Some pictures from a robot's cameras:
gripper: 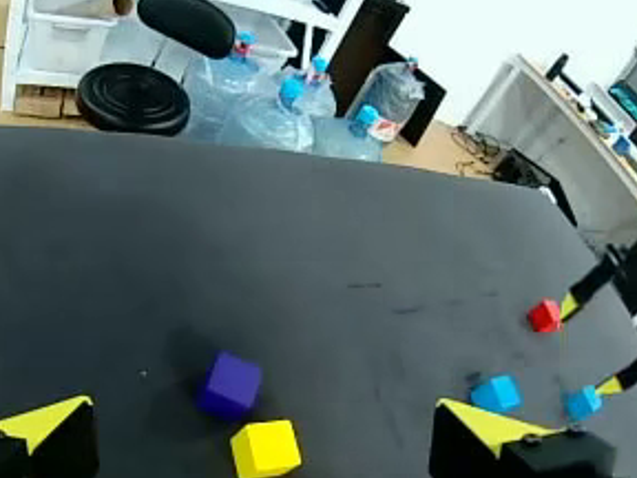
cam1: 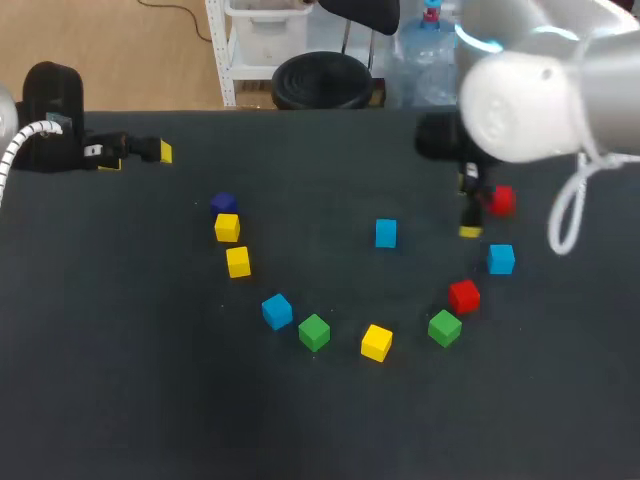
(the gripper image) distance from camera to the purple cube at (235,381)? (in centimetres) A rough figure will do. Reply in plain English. Estimated at 27 centimeters.
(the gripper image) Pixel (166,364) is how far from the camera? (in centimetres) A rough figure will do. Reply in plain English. Somewhere near 29 centimeters.
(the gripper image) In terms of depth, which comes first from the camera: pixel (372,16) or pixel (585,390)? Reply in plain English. Pixel (585,390), it seems.
